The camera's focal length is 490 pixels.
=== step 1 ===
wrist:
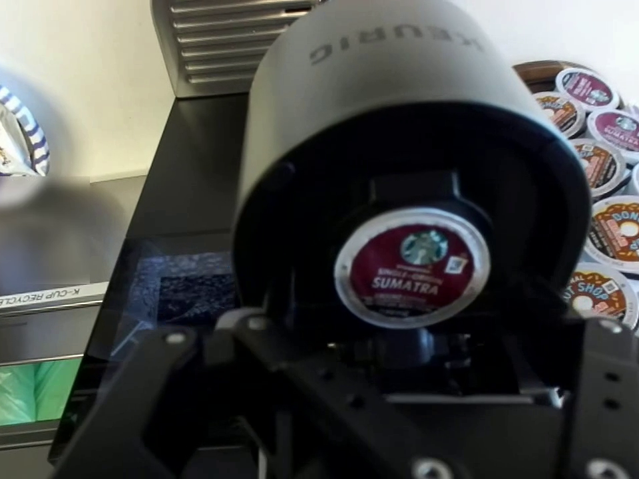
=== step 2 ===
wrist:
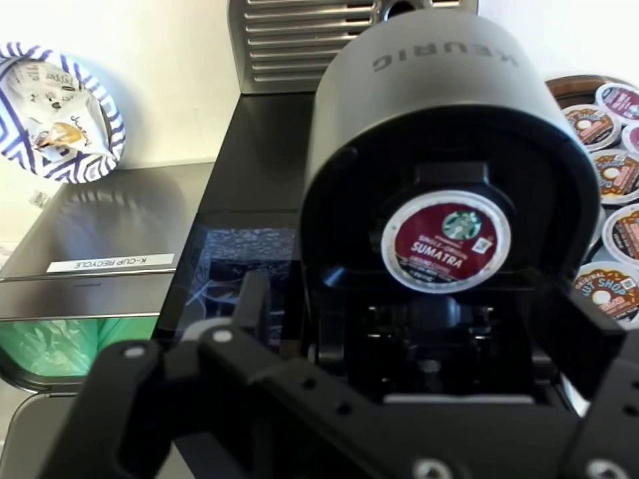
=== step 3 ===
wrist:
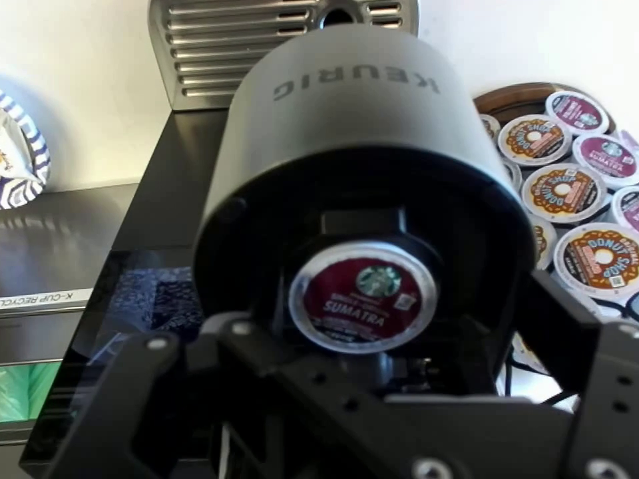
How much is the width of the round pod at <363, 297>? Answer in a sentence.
For the round pod at <363, 297>, the width is 5.0cm.
